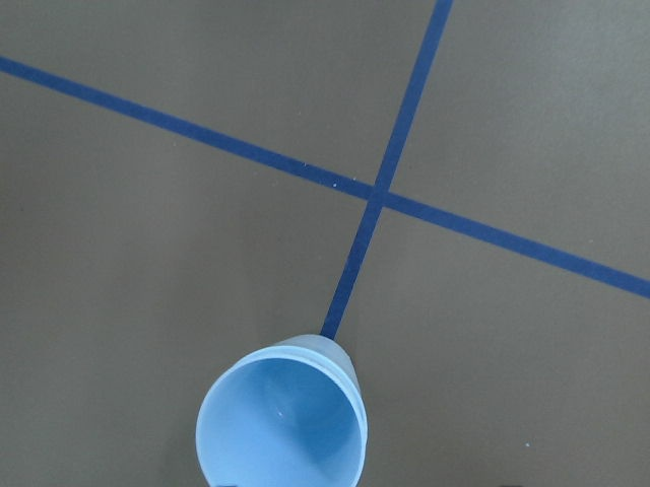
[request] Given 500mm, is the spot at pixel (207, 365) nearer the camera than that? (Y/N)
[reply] Y.
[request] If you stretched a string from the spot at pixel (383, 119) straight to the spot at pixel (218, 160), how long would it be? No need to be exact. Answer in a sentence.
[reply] Going straight from the spot at pixel (383, 119) to the spot at pixel (218, 160) covers 111mm.
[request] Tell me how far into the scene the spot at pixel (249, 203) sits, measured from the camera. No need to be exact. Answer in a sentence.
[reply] From where the picture was taken, the spot at pixel (249, 203) is about 309mm away.
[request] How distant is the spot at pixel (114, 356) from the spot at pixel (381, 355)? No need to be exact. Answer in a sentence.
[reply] Taking depth into account, the spot at pixel (381, 355) and the spot at pixel (114, 356) are 182mm apart.
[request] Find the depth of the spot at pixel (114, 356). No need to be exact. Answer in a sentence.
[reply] The distance between the lens and the spot at pixel (114, 356) is 320mm.
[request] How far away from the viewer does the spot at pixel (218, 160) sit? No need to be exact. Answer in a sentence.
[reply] The depth of the spot at pixel (218, 160) is 312mm.
